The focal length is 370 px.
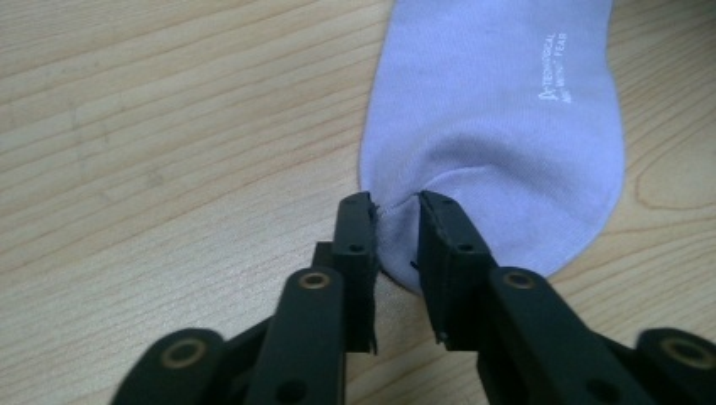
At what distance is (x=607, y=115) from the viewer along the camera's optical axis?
0.359 feet

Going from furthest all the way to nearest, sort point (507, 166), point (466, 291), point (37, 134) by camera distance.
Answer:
point (37, 134), point (507, 166), point (466, 291)

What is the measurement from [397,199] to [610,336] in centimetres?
7.6

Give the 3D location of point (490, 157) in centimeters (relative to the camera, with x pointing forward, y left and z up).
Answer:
(10.0, -3.6, 1.2)

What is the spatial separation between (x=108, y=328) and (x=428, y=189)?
98 mm

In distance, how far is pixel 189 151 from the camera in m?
0.12

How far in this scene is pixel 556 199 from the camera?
10.0 centimetres

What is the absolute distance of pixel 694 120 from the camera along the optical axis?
0.434ft

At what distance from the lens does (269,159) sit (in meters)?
0.12

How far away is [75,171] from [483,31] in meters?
0.15

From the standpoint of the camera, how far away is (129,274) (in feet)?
0.36

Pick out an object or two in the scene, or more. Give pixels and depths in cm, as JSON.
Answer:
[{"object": "sock", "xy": [497, 127], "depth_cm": 9.9}]

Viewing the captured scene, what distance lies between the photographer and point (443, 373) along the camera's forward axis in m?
0.10

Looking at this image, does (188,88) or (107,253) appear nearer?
(107,253)

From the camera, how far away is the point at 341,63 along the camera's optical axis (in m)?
0.14

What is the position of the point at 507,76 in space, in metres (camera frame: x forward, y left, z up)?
(0.117, -0.048, 0.040)

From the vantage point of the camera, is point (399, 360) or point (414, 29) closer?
point (399, 360)

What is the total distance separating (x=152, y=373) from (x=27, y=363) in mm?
79
